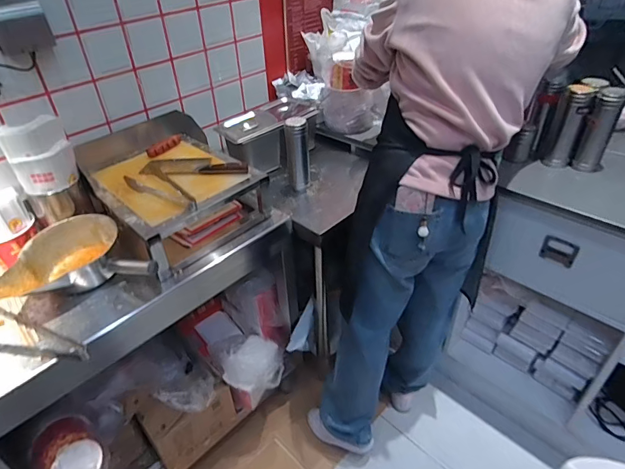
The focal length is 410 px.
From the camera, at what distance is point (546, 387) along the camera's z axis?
4.523 feet

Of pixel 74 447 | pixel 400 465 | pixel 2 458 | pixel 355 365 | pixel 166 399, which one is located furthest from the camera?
pixel 400 465

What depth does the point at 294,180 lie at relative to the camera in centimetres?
115.2

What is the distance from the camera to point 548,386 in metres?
1.372

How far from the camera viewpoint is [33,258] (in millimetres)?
864

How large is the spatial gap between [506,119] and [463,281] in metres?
0.494

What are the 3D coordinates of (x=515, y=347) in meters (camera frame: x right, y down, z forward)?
(0.667, 0.371, 1.413)

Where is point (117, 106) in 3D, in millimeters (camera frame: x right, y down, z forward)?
(-542, -356, 1073)

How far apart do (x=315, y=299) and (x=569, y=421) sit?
851 millimetres

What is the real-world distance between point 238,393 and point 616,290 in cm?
99.2

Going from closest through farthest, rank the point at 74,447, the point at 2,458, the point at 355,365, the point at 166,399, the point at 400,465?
the point at 2,458 → the point at 74,447 → the point at 166,399 → the point at 355,365 → the point at 400,465

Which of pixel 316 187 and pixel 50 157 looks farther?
pixel 316 187

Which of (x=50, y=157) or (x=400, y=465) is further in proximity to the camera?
(x=400, y=465)

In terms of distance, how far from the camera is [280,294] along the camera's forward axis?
4.017 ft

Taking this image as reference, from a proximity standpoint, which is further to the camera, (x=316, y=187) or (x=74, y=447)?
(x=316, y=187)

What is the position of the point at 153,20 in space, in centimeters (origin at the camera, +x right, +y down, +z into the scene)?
(-42.9, -57.7, 103.8)

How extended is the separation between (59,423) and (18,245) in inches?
16.47

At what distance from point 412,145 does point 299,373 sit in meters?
1.006

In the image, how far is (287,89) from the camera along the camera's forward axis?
4.592 feet

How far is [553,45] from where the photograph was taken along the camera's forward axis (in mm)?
846

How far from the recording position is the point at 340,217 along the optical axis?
1.043m

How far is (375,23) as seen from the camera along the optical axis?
3.027ft

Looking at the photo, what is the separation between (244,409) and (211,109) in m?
0.943
